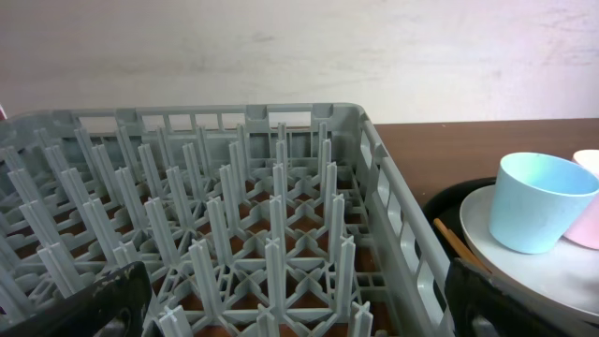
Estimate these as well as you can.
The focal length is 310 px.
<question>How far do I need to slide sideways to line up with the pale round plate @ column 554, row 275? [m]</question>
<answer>right by 0.246 m</answer>
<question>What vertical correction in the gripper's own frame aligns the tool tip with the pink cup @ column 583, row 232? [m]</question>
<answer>down by 0.125 m</answer>
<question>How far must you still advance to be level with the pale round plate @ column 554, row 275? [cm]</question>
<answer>14.6 cm</answer>
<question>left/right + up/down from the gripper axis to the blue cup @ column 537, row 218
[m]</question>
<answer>right by 0.226 m and down by 0.096 m</answer>
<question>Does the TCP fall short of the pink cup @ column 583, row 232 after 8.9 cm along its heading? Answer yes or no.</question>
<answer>yes</answer>
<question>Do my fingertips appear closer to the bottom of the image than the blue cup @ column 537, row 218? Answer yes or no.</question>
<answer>yes</answer>
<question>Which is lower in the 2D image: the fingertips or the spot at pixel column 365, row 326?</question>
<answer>the spot at pixel column 365, row 326</answer>
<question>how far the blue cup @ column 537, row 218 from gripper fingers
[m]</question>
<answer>0.297 m</answer>
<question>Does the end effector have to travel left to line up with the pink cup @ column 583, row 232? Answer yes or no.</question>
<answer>no</answer>
